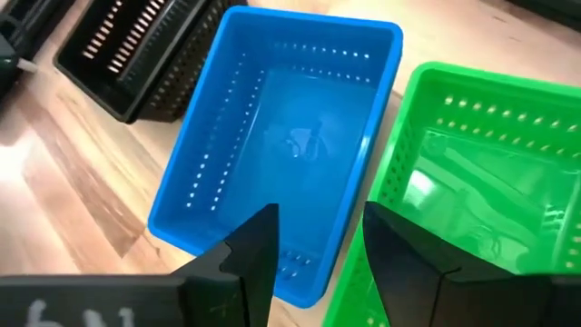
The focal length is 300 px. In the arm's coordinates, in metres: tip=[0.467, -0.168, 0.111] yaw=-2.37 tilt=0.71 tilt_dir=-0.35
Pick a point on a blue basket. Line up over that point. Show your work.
Blue basket: at (277, 137)
Where the gripper would land: (345, 224)
Gap right in the picture ~ -0.061 m
Gap up in the picture ~ 0.073 m
Picture right, in the arm's axes = (cos(yaw), sin(yaw)) = (cos(-2.37), sin(-2.37)) = (-0.717, -0.697)
Picture up, in the arm's axes = (-sin(yaw), cos(yaw)) = (0.697, -0.717)
Move = gap right * picture right + gap up * picture up = -0.061 * (-0.717, -0.697) + 0.073 * (0.697, -0.717) = (0.095, -0.010) m
Target = tip + move = (0.467, -0.168) + (0.095, -0.010) = (0.562, -0.178) m
Distance to move = sqrt(0.095**2 + (-0.010)**2) = 0.096 m
Lined up already (within 0.02 m)? 0.096 >= 0.02, so no
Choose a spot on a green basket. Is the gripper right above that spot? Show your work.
Green basket: at (478, 176)
Where the gripper would land: (345, 224)
Gap right in the picture ~ 0.077 m
Gap up in the picture ~ 0.033 m
Picture right, in the arm's axes = (cos(yaw), sin(yaw)) = (cos(-2.37), sin(-2.37)) = (-0.717, -0.697)
Picture up, in the arm's axes = (-sin(yaw), cos(yaw)) = (0.697, -0.717)
Move = gap right * picture right + gap up * picture up = 0.077 * (-0.717, -0.697) + 0.033 * (0.697, -0.717) = (-0.032, -0.077) m
Target = tip + move = (0.467, -0.168) + (-0.032, -0.077) = (0.435, -0.245) m
Distance to move = sqrt((-0.032)**2 + (-0.077)**2) = 0.083 m
Lined up (within 0.02 m)? 0.083 >= 0.02, so no
